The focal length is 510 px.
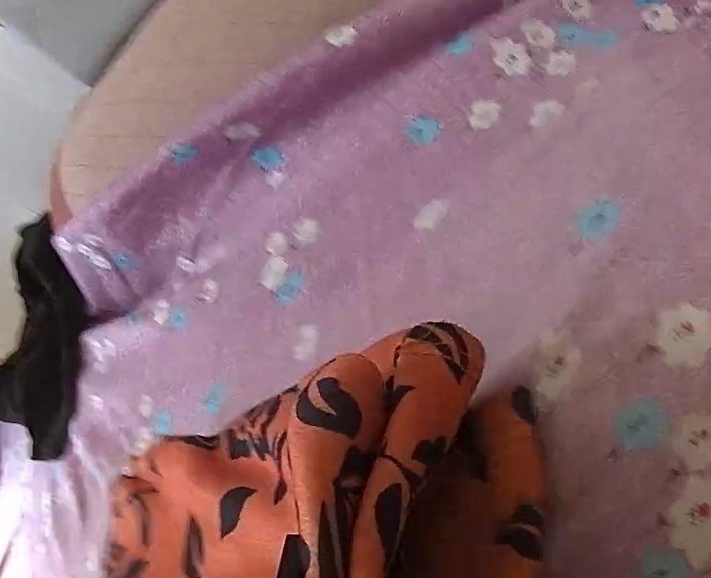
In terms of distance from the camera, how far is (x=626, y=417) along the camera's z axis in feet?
0.494

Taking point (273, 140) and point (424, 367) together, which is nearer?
point (424, 367)

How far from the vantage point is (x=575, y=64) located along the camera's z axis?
261 millimetres

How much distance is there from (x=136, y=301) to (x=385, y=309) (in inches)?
15.28

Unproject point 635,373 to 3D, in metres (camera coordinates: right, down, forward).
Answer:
(0.098, 0.024, 0.157)

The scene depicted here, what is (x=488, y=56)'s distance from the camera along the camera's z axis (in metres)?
0.301

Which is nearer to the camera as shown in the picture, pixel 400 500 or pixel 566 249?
pixel 400 500

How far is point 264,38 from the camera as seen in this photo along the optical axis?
35.9cm

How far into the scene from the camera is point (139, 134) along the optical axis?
0.428 meters

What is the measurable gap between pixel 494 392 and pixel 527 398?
0.042 feet

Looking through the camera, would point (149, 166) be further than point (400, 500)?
Yes

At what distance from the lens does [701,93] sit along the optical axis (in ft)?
0.625

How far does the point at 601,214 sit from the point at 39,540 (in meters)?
0.650

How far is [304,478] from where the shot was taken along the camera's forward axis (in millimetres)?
102

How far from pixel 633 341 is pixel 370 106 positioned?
0.256 meters

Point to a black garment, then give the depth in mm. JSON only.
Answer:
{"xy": [48, 345], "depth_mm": 569}

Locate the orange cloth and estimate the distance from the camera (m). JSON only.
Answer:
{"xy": [350, 458], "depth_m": 0.106}

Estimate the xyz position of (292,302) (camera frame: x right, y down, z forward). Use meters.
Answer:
(-0.040, 0.008, 0.326)

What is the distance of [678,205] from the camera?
175 mm
